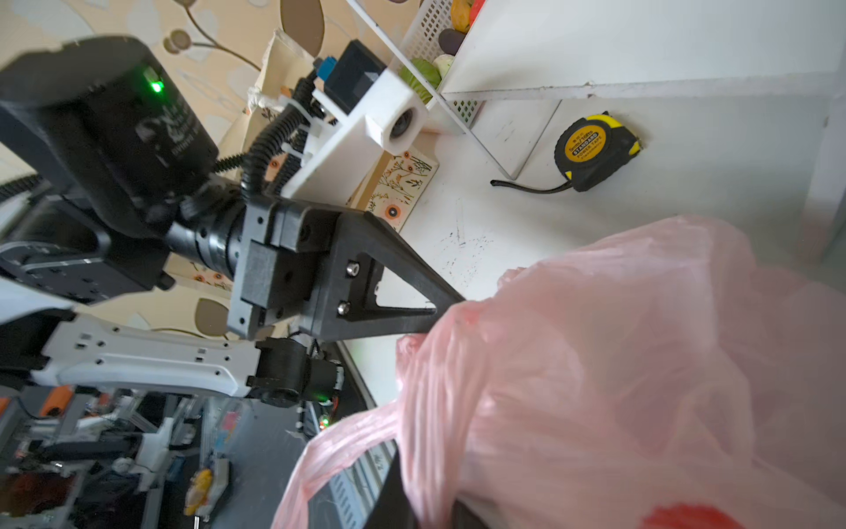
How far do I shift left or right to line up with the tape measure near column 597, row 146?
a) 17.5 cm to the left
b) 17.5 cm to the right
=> b
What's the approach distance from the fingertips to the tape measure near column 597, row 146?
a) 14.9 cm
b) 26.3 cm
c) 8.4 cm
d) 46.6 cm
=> b
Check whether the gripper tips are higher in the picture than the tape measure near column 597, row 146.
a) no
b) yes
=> a
